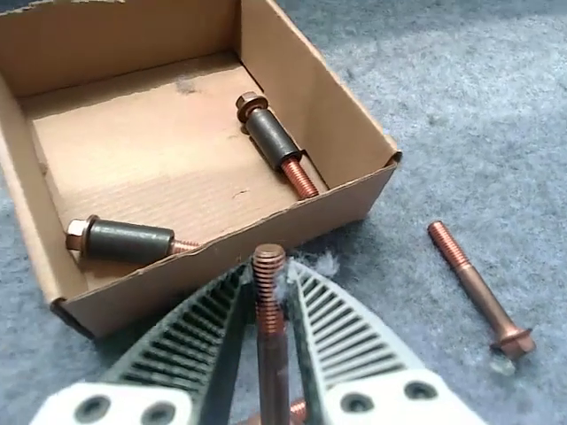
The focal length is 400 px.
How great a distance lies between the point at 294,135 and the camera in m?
0.241

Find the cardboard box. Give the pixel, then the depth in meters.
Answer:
(292, 84), 0.230 meters

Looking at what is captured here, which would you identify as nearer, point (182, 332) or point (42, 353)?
point (182, 332)

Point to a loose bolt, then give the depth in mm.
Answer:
[477, 285], 201 mm

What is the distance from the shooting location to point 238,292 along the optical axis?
0.374 feet

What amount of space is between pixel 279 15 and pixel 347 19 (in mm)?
126

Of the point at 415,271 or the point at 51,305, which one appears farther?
the point at 415,271

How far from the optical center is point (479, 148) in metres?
0.267

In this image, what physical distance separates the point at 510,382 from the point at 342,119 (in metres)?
0.149

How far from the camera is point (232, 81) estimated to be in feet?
0.874

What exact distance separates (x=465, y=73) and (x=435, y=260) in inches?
6.78

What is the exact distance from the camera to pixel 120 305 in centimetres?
15.6

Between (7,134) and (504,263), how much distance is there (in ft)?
0.822

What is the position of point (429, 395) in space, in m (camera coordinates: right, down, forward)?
(0.028, 0.035, 0.077)

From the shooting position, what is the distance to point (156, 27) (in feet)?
0.770

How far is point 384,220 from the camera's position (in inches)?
8.88

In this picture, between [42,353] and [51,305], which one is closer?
[51,305]

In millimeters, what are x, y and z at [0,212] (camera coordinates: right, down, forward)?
(-139, 0, 197)

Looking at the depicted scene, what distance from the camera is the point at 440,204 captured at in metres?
0.237
